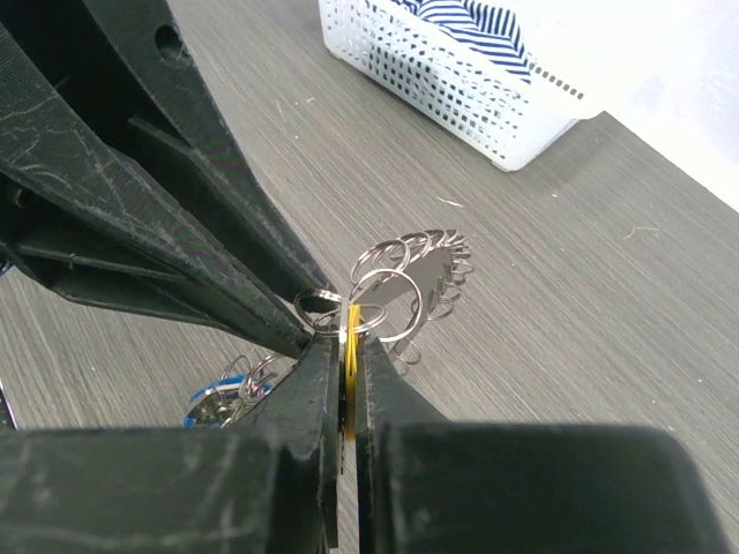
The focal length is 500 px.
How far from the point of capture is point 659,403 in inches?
15.13

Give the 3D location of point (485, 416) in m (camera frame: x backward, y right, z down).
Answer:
(-0.343, 0.080, 0.096)

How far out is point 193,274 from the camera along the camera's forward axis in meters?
0.120

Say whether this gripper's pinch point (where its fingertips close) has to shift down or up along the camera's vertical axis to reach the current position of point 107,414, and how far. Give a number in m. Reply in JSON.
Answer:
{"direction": "down", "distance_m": 0.061}

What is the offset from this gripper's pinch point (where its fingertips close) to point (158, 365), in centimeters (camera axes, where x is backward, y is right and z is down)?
(-16.3, -12.7, 3.6)

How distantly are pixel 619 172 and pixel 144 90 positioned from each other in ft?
1.898

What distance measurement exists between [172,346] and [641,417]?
34.0 centimetres

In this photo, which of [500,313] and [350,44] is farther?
[350,44]

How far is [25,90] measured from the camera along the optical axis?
0.091m

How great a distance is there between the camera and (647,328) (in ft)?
1.412

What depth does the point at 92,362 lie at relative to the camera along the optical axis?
0.304 metres

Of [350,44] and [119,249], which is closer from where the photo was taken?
[119,249]

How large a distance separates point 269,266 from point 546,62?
62.1cm

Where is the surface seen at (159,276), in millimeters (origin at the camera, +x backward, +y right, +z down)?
(-129, -55, 0)

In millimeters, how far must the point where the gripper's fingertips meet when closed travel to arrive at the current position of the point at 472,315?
262

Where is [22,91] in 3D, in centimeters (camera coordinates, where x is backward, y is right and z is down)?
(-9.1, -6.4, -3.4)

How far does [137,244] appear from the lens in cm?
11.0

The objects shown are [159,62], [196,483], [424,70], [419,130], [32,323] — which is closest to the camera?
[196,483]

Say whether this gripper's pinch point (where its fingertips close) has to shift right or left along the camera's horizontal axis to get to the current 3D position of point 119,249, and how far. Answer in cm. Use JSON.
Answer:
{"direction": "left", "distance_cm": 5.9}

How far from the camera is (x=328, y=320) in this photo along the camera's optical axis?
14.5 cm

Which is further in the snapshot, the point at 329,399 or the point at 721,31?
the point at 721,31

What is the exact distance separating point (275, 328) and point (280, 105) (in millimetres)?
424

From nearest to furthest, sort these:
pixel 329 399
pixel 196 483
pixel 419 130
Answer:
pixel 196 483 → pixel 329 399 → pixel 419 130

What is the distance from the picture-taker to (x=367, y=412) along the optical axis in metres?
0.085

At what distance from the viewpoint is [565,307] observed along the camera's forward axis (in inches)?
16.70

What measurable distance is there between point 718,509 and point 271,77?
542 mm

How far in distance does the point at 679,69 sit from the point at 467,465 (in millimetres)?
728
